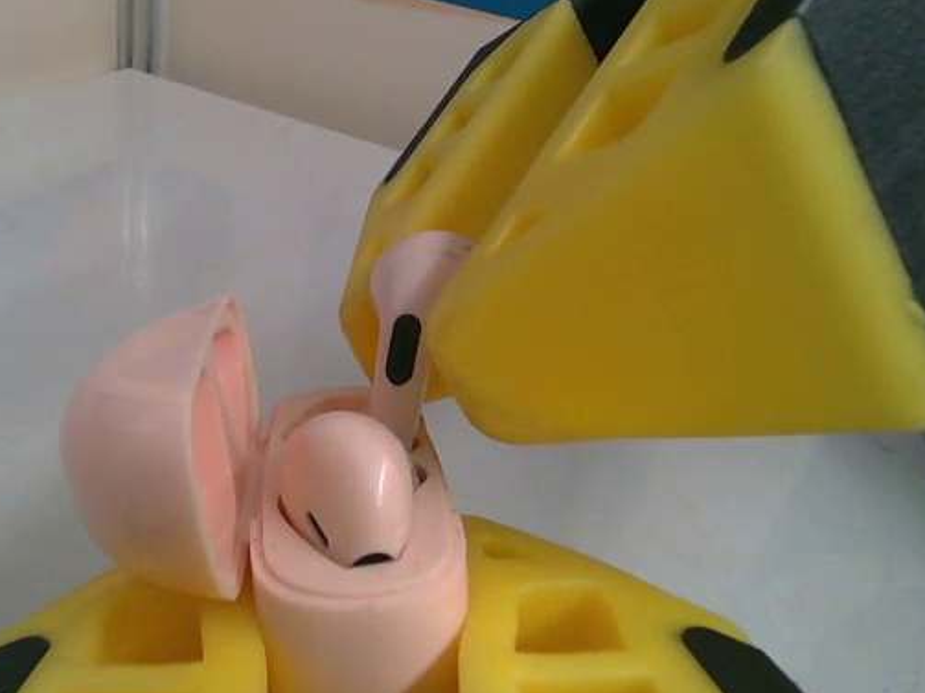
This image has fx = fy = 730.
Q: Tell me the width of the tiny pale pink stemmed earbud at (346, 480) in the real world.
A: 0.5 inches.
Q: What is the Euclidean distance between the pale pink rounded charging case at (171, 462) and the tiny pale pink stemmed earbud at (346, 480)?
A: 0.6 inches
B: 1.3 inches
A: A
